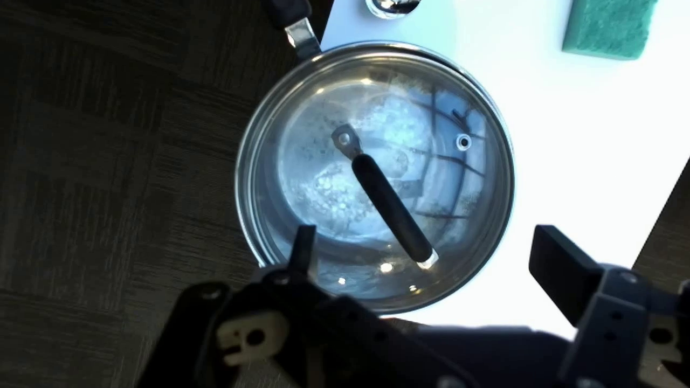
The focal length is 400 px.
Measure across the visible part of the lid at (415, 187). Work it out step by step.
Physical span ≈ 17.6 cm
Edge pixels: (252, 120), (505, 224)
Apparent span = sqrt((505 - 252)^2 + (224 - 120)^2) = 274 px
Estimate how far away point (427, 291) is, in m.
0.282
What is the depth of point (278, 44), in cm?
86.5
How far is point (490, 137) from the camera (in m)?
0.260
